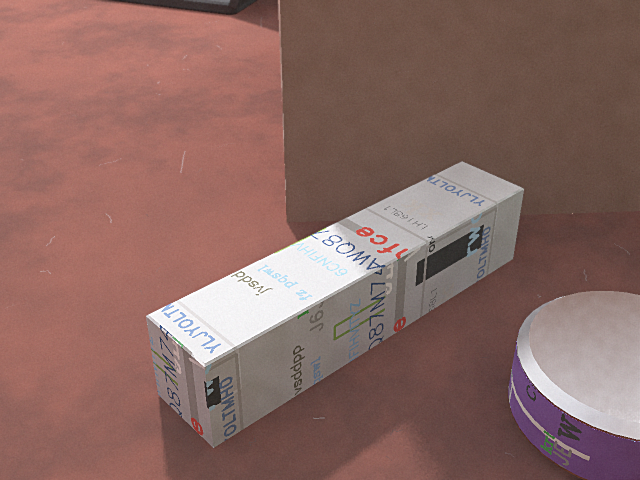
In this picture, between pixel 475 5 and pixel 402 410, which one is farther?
pixel 475 5

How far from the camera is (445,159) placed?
433mm

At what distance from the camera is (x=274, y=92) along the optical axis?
607 mm

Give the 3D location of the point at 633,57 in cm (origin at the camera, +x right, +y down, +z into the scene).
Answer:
(16.1, -9.4, 40.7)

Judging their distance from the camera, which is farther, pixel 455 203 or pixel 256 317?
pixel 455 203

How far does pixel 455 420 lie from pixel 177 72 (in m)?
0.418

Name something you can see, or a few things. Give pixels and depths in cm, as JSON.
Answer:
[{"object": "box", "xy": [328, 298], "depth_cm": 32.0}]

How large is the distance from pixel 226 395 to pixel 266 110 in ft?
1.041

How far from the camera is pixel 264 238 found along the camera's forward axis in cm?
43.5

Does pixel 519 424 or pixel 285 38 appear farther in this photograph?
pixel 285 38

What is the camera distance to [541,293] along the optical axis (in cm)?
39.3

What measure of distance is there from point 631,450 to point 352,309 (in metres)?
0.120

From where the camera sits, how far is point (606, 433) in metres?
0.276

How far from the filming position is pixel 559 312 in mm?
324

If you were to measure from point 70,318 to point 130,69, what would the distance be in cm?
32.5

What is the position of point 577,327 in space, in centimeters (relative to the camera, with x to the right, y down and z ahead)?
(10.3, 3.5, 31.6)

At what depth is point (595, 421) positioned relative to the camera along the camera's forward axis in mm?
277

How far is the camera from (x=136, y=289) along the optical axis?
0.397 m
